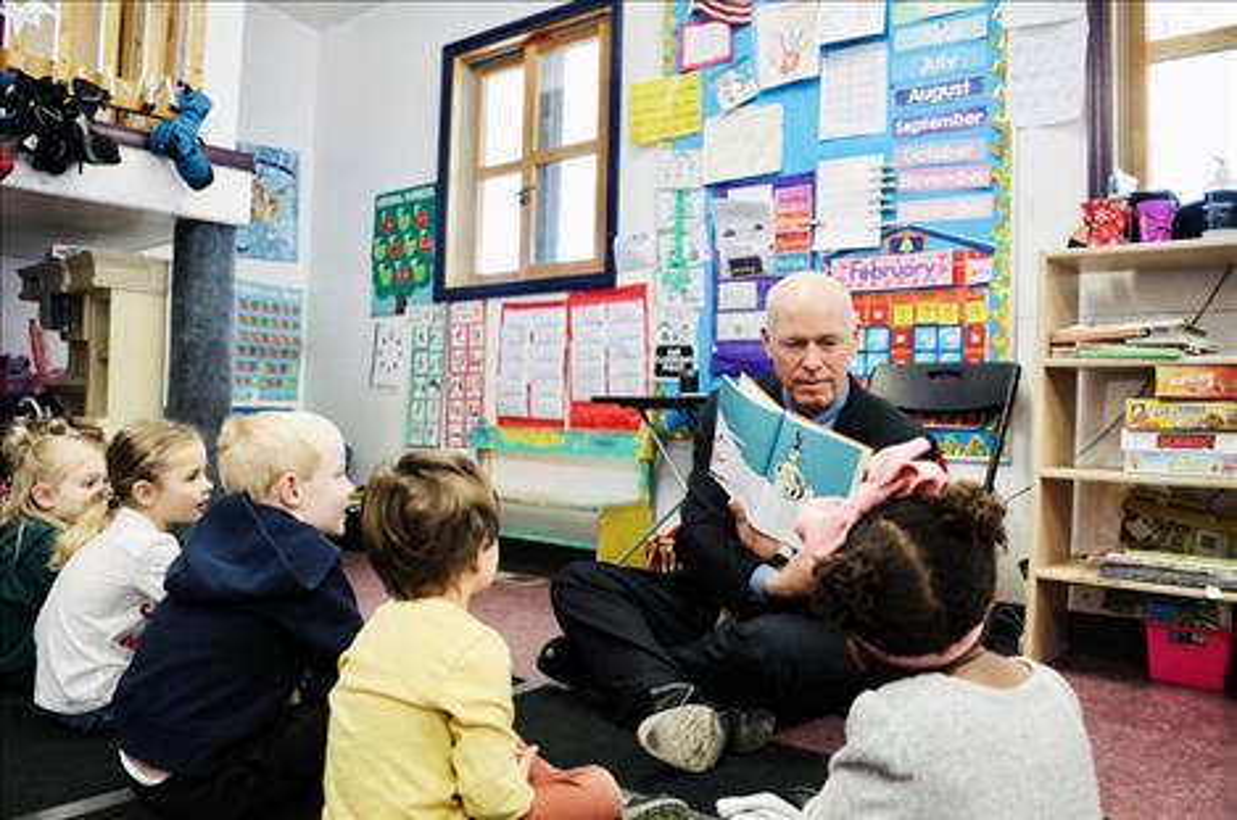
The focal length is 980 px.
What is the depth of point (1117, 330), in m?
2.44
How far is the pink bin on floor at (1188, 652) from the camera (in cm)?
238.1
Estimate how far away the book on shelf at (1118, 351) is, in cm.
240.4
